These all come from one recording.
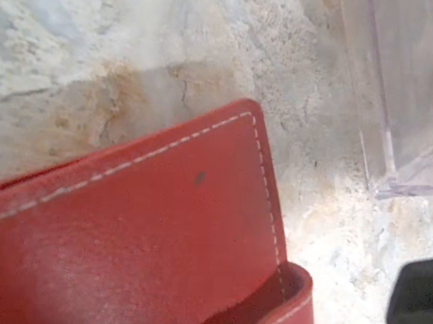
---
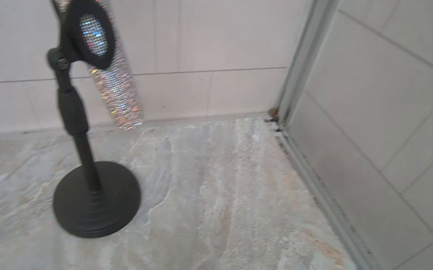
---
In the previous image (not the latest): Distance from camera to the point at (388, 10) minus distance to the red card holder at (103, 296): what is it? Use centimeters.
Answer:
7.0
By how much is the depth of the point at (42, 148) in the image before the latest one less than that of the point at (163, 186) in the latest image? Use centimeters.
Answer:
27.0
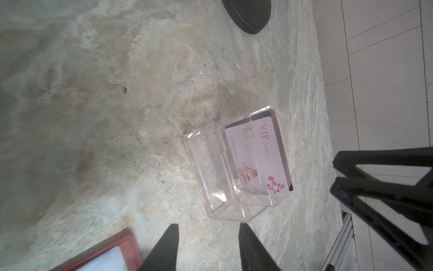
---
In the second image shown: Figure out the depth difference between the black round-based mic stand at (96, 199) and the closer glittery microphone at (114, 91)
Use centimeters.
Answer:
4.1
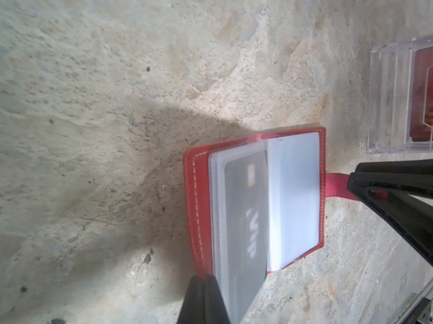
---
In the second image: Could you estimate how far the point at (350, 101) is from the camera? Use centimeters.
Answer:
41.3
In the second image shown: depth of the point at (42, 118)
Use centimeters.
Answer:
42.4
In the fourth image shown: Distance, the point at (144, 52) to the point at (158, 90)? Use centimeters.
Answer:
1.7
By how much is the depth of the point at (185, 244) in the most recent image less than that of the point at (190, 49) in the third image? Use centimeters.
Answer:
6.5
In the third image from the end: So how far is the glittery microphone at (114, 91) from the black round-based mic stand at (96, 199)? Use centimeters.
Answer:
13.4
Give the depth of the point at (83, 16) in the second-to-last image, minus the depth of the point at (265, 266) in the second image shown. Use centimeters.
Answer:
-16.2
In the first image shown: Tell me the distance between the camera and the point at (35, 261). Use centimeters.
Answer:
7.6
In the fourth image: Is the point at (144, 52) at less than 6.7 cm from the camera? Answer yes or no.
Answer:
no
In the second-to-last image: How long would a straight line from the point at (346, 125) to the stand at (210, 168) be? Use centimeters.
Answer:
52.7
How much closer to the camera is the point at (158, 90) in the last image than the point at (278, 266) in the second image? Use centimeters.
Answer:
18.9
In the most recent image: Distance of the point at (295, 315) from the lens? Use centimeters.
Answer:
19.7
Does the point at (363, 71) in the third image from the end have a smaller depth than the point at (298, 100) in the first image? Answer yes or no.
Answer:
no
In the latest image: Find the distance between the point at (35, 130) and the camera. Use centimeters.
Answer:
7.7
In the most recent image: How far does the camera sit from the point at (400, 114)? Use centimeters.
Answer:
24.6
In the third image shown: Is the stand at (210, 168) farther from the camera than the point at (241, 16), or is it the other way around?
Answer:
point at (241, 16)
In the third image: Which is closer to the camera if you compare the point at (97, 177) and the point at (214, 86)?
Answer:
point at (97, 177)
